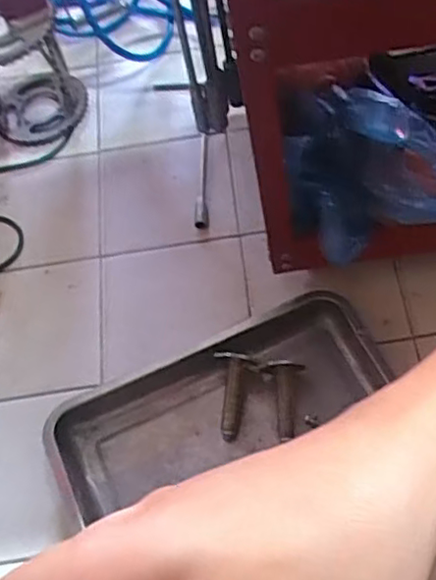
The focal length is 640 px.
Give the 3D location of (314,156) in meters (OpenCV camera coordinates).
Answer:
(0.107, -0.144, 0.706)

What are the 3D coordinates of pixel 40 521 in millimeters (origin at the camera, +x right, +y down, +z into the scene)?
(-197, 261, 724)

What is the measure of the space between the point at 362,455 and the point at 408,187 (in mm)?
601

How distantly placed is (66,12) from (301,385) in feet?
2.015

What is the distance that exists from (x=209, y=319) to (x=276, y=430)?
16.4 cm

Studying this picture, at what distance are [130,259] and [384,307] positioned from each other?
13.51 inches

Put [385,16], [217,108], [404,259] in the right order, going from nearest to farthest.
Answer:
1. [385,16]
2. [217,108]
3. [404,259]

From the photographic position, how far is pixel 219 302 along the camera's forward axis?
2.688ft

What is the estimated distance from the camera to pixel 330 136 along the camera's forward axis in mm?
713

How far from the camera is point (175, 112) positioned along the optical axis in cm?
95.8

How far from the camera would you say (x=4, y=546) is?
27.98 inches

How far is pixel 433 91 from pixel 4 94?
63.3 centimetres

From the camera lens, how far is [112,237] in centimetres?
90.1

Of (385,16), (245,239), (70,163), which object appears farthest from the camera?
(70,163)

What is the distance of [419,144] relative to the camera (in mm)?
714

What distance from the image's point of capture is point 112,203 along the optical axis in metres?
0.925

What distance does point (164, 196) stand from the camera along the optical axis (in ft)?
3.013

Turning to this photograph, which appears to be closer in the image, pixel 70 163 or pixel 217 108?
pixel 217 108

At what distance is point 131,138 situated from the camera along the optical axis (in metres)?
0.968

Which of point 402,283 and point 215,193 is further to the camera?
point 215,193

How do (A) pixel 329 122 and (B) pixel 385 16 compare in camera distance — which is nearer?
(B) pixel 385 16

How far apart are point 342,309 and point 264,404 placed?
148 mm

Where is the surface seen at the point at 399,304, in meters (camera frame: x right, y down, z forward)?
(0.228, 0.019, 0.790)
